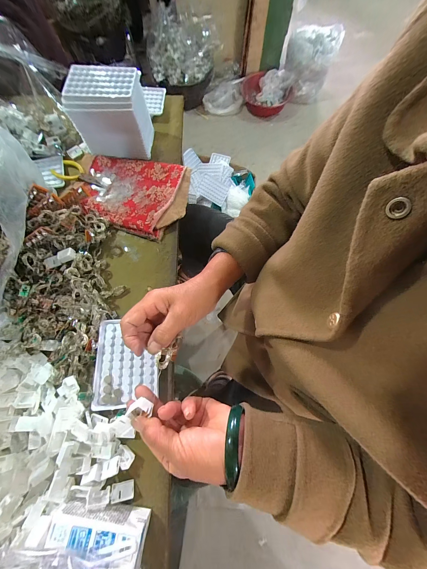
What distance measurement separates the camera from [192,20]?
1.206 metres

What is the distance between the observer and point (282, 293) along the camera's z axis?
0.860 ft

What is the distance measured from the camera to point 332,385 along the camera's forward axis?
18.9 centimetres

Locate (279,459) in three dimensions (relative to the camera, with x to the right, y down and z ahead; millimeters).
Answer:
(62, 163, 203)

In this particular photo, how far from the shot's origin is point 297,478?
0.194 m

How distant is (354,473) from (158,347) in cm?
22.4

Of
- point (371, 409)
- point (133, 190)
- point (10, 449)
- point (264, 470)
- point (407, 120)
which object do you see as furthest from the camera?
point (133, 190)

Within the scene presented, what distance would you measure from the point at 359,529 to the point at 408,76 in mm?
350

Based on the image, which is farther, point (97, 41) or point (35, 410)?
point (97, 41)

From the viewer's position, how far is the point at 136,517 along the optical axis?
269 millimetres

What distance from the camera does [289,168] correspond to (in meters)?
0.286

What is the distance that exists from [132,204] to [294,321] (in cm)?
37.0

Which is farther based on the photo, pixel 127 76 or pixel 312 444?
pixel 127 76

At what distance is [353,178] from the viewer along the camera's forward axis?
0.564ft

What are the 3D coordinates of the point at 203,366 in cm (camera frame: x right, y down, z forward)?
(-4.7, 37.8, 100.7)

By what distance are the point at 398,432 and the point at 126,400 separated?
0.313 m

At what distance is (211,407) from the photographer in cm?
25.1

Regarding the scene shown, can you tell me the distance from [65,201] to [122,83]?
23.2cm

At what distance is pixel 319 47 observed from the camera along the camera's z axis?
51.24 inches

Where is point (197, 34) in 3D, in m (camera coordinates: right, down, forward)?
(-0.091, -1.434, 1.253)

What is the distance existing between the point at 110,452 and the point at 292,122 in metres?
1.824

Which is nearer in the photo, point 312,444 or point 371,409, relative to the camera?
point 371,409

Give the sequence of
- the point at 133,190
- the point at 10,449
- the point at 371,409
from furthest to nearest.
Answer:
the point at 133,190, the point at 10,449, the point at 371,409
